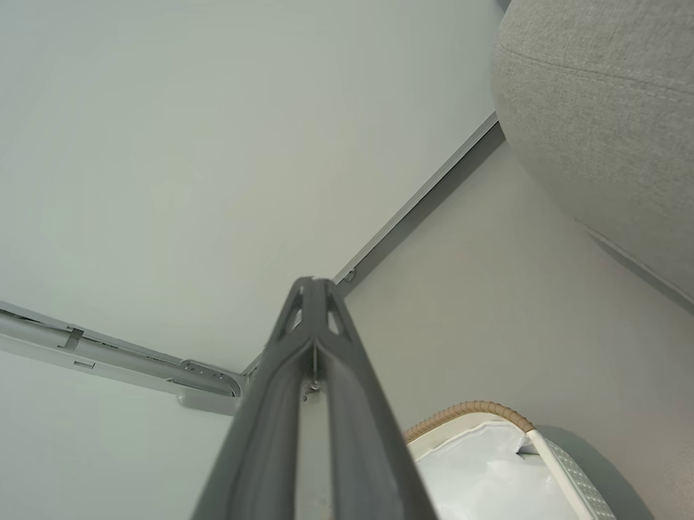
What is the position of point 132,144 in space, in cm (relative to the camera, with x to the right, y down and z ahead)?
(-33.1, -18.0, 51.0)

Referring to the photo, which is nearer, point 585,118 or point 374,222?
point 585,118

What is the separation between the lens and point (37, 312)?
638mm

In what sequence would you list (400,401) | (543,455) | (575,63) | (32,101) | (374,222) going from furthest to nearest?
1. (374,222)
2. (400,401)
3. (32,101)
4. (543,455)
5. (575,63)

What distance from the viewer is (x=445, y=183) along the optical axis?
2.501 ft

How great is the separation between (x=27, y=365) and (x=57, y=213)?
277 mm

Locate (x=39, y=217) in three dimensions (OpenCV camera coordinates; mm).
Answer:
(-515, -73, 529)

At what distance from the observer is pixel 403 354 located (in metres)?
0.654

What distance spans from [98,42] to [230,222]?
328 mm

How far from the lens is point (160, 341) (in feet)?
2.529

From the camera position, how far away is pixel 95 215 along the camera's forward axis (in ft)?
1.833

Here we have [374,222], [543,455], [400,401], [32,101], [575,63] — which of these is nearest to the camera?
[575,63]

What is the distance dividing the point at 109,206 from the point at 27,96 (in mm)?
192

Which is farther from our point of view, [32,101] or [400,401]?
[400,401]

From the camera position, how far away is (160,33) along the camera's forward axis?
44.0 cm

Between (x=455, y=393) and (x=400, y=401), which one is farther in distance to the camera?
(x=400, y=401)

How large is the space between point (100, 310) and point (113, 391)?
171 millimetres

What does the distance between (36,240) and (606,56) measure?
77.3 centimetres

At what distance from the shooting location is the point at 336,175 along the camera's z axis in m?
0.630

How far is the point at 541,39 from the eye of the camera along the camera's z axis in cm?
26.4

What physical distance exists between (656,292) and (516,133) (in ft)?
0.862

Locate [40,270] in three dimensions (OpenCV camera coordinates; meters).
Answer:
(-0.569, 0.020, 0.586)

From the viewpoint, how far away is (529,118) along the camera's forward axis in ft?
0.980
